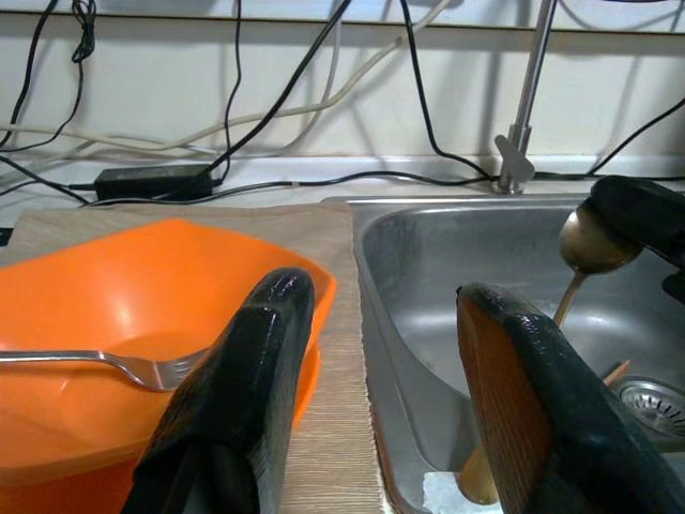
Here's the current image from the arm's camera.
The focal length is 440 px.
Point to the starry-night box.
I don't see the starry-night box anywhere in the frame.

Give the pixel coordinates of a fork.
x=135, y=368

